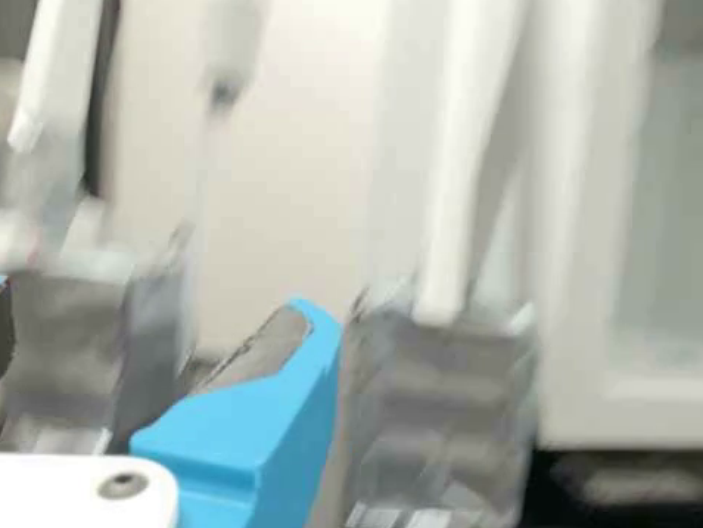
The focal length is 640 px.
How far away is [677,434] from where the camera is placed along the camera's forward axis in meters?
0.382

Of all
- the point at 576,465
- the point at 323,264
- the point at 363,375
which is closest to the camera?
the point at 363,375

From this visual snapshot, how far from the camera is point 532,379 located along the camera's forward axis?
1.086 ft

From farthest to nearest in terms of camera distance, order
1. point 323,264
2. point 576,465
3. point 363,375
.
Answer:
point 323,264, point 576,465, point 363,375

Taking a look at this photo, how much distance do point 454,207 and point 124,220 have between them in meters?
1.212

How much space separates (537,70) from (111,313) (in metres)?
0.291

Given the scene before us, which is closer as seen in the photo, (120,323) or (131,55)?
(120,323)

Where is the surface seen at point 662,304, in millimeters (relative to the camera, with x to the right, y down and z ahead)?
(262, 34, 557)

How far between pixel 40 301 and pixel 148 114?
107.3 centimetres

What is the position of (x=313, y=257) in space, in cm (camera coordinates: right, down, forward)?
(-7.8, -1.4, 130.1)

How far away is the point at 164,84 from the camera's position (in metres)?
1.364

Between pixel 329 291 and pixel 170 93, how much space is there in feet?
1.797

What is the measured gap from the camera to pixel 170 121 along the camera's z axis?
4.491 ft

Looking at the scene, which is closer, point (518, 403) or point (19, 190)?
point (518, 403)

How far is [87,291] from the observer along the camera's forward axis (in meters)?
0.386

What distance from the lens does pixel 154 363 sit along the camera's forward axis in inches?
16.66

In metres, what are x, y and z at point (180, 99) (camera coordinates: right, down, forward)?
(-0.366, -0.353, 1.361)

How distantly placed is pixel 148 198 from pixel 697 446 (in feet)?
4.013

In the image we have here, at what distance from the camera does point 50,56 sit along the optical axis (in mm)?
388

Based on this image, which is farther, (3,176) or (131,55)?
(131,55)

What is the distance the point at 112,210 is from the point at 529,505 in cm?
124.3

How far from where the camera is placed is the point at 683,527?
0.349 metres

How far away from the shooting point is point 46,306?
392 mm
